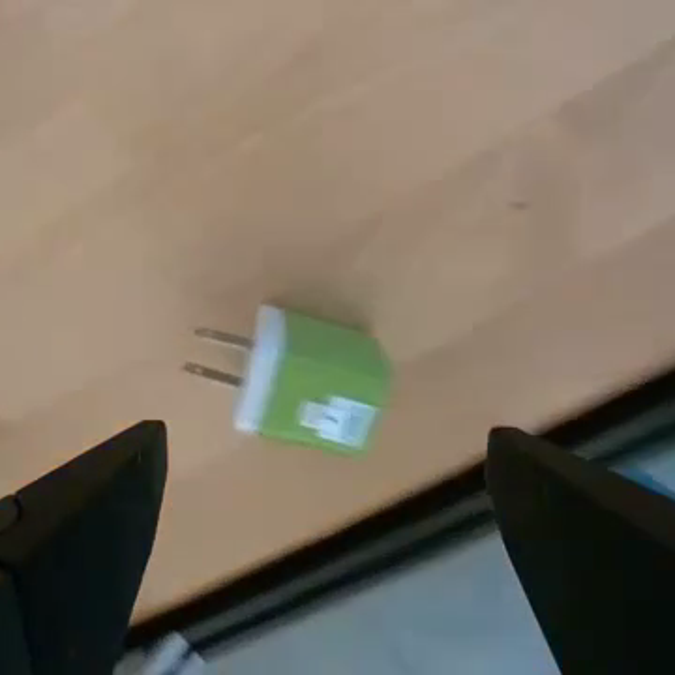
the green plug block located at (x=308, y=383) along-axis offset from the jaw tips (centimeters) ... 5.7
